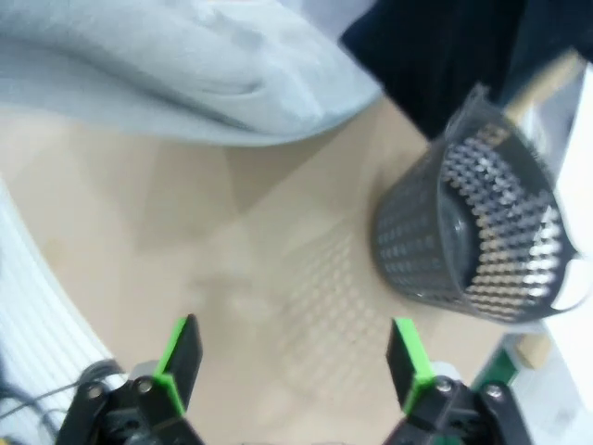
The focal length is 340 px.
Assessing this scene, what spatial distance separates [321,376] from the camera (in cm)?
44.2

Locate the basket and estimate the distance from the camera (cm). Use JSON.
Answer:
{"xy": [468, 236], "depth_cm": 51.9}

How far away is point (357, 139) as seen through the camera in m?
0.520

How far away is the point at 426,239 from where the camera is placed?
325 millimetres

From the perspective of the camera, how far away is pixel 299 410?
427 millimetres

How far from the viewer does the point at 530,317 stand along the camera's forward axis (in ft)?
1.009

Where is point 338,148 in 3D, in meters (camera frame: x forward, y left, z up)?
(0.509, -0.065, 0.129)

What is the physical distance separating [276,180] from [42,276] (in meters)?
0.453

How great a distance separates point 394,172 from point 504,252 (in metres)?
0.219

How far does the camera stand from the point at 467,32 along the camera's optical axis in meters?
0.399

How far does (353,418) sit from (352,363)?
0.288 feet

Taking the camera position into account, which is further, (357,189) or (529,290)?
(357,189)

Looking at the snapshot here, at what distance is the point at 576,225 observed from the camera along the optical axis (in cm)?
66.1

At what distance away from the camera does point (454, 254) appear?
51.7cm

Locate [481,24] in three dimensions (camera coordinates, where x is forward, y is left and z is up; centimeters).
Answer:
(37.6, -27.3, 30.7)

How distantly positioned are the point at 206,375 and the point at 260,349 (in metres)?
0.081

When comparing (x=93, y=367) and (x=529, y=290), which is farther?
(x=93, y=367)
